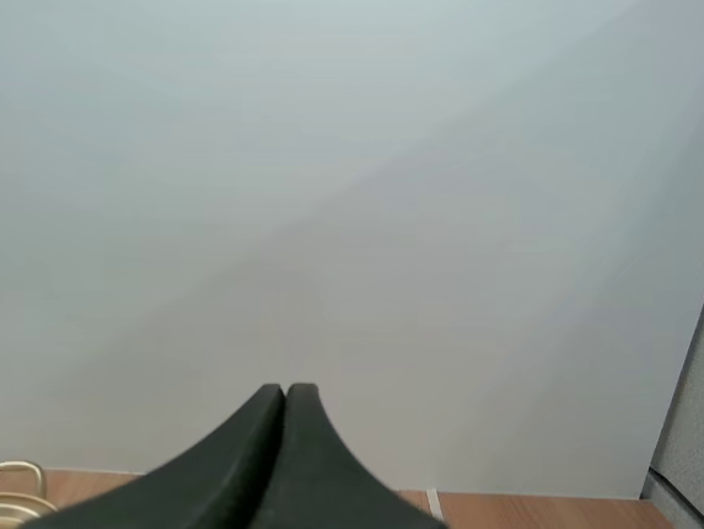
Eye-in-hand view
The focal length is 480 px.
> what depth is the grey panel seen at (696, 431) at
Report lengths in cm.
51.2 cm
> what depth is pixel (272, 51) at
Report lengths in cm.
40.9 cm
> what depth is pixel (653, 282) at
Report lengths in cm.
49.1 cm
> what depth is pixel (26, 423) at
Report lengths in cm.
50.5 cm
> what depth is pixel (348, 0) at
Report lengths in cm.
40.2 cm
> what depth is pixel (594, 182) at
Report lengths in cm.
45.8 cm
